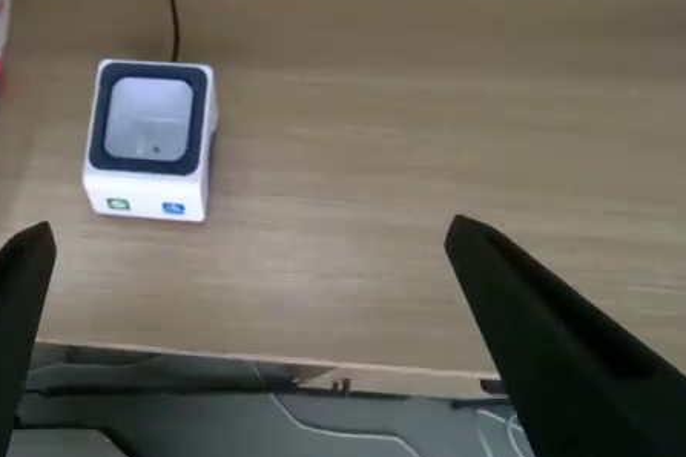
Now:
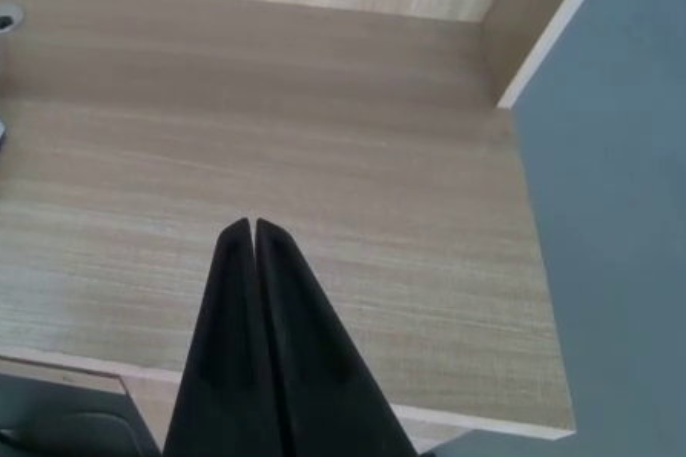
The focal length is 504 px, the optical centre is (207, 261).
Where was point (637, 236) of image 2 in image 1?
out of view
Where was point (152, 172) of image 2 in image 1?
[389, 149]
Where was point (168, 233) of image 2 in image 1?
[425, 222]
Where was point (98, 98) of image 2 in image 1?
[302, 60]
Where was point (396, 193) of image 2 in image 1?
[659, 154]
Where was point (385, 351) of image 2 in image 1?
[679, 337]
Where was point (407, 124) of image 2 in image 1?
[657, 65]
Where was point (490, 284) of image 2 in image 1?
out of view
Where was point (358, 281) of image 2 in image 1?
[636, 261]
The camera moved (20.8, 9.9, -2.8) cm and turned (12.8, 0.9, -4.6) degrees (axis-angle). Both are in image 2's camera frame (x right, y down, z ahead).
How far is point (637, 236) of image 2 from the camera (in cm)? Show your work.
In image 1: out of view, so can't triangulate
Estimated depth ≈ 136.4 cm
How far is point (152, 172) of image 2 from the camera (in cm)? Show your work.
In image 1: (389, 149)
Lens distortion: small
Without the rotation = (389, 149) rotated by (-12.8, -0.9, 4.6) degrees = (380, 278)
Shift in x = 380 - 152 = 228 px
Pixels from centre = 380 - 207 = 173 px
Depth = (focal length · move right - pixels from centre · move ahead) / shift = (504 · 20.8 - 173 · (-2.8)) / 228 = (10483.2 - (-484.4)) / 228 = 10967.6 / 228 = 48.1 cm
